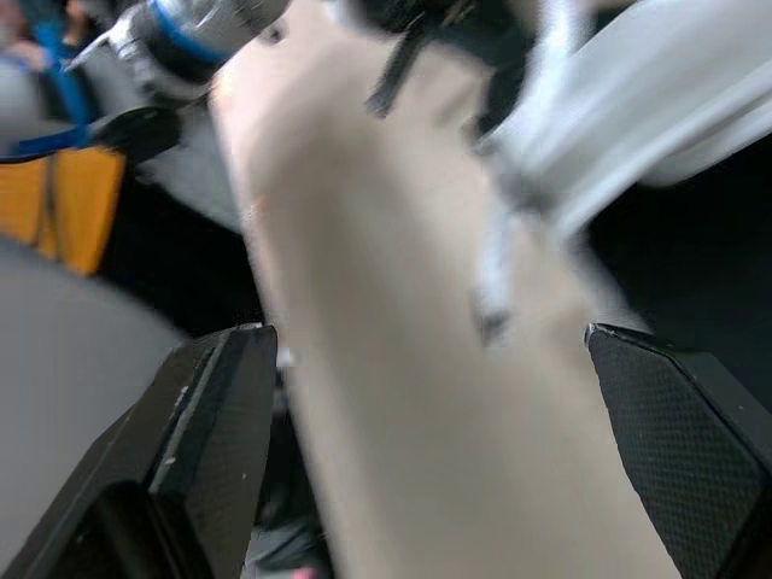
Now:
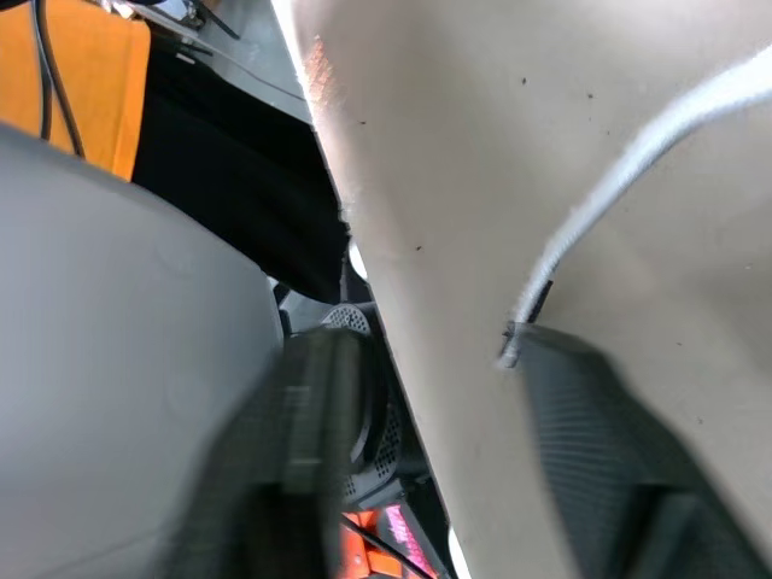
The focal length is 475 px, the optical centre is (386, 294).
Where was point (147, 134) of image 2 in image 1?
[105, 240]
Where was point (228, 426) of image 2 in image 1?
on the gripper
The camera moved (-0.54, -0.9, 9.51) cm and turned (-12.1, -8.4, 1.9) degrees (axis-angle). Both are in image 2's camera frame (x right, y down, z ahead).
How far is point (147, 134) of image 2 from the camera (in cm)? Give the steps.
Match in image 1: (105, 240)
Lens distortion: small
Corrected for the turn = (105, 240) rotated by (12.1, 8.4, -1.9) degrees = (179, 150)
Disparity in x = 179 - 147 = 32 px
Pixels from centre = 179 - 386 = -207 px
Depth = (focal length * move right - pixels from centre * move ahead) / disparity = (475 * (-0.54) - (-207) * 9.51) / 32 = (-256.5 - (-1968.57)) / 32 = 1712.07 / 32 = 53.5 cm
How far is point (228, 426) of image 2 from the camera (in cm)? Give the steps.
Match in image 1: it moves with the camera, so can't triangulate
Depth: about 7.1 cm
